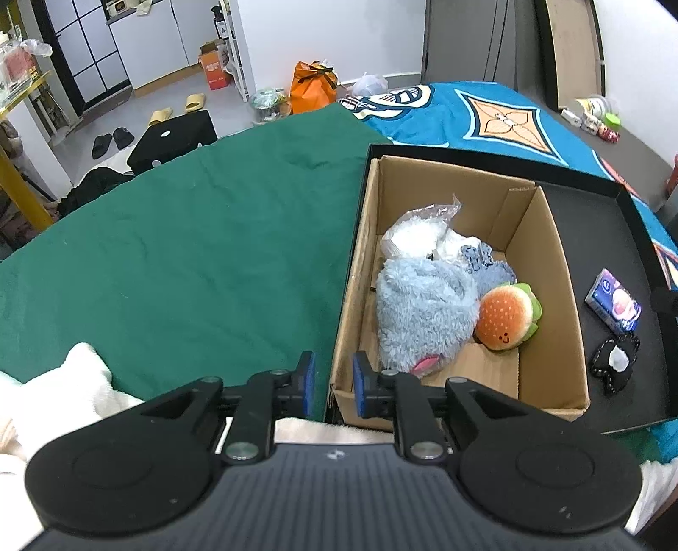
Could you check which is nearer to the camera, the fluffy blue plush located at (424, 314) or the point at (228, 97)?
the fluffy blue plush located at (424, 314)
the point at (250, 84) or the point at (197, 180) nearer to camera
the point at (197, 180)
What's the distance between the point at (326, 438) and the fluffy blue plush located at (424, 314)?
roughly 0.10 m
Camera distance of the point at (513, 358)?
roughly 0.23 m
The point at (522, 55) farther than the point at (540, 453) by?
roughly 0.45 m
